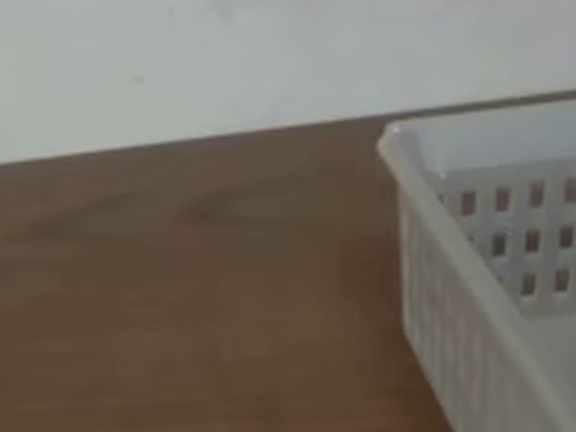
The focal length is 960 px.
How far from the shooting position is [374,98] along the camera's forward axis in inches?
24.20

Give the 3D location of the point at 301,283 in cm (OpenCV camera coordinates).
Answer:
(0.4, 3.2, 46.0)

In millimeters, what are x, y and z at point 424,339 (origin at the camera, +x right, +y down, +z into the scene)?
(51, 48, 390)

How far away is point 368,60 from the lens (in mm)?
602

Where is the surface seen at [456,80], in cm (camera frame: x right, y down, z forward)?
(9.5, -7.9, 62.0)

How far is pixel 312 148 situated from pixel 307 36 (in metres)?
0.07

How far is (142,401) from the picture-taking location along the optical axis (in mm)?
379

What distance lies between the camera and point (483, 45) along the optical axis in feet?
2.01

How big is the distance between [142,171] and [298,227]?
115mm

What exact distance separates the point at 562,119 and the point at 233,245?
16.8cm

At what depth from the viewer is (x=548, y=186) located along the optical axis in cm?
40.6

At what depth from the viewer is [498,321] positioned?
0.887ft

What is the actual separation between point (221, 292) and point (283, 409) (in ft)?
0.29

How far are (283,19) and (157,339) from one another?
0.24 m

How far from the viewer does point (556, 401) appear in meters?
0.24

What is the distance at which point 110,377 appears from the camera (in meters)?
0.39

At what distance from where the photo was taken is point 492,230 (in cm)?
41.1

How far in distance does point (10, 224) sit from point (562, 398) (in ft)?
1.15
